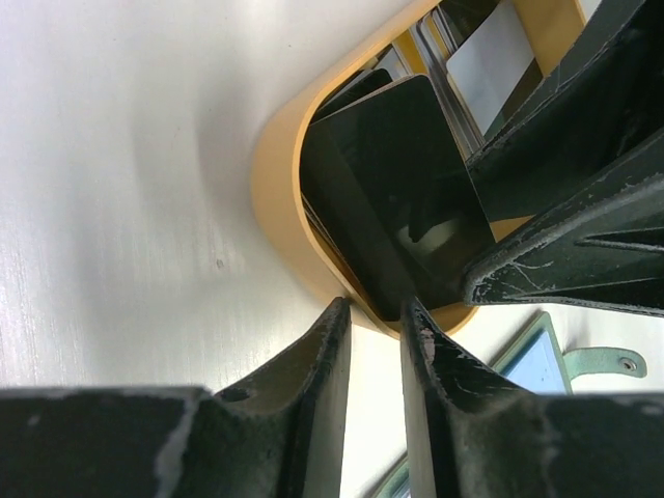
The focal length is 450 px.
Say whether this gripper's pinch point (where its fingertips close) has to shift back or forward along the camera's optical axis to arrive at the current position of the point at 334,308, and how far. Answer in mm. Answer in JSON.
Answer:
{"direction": "back", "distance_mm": 18}

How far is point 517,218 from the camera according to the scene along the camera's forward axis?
6.36 inches

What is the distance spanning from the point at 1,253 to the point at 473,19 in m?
0.200

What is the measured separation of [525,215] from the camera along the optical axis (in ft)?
0.528

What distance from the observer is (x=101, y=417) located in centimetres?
3.4

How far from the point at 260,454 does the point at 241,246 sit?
4.89 inches

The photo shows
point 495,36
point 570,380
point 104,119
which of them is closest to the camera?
point 104,119

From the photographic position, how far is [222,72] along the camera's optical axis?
0.537ft

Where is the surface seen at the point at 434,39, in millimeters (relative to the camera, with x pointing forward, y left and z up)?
(187, -44, 89)

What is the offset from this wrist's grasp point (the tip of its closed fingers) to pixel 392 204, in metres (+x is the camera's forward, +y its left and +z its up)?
(0.005, -0.007, 0.034)

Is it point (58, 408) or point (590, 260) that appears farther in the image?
point (590, 260)

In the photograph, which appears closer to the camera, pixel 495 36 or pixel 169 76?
pixel 169 76

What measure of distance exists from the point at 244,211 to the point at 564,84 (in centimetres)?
11.7

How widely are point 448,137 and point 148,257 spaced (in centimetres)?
10.4

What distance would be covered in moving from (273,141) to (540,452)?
0.427 feet

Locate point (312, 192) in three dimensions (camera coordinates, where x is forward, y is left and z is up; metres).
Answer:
(0.160, 0.006, 0.020)

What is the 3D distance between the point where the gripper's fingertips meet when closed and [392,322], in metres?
0.020

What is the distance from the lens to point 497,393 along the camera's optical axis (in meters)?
0.069

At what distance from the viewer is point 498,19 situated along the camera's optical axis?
0.212 metres

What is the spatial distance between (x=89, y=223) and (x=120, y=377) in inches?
1.93

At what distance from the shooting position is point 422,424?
0.249ft

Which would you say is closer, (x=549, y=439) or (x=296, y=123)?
(x=549, y=439)

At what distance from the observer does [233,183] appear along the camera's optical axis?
0.546 ft

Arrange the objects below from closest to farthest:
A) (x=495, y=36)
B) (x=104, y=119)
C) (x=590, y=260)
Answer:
1. (x=590, y=260)
2. (x=104, y=119)
3. (x=495, y=36)

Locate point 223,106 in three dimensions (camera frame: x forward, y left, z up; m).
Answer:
(0.164, 0.038, 0.051)

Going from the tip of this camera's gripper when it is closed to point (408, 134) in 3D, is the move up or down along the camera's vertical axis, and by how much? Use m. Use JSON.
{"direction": "up", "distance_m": 0.056}

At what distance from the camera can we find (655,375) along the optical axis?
35.8 centimetres
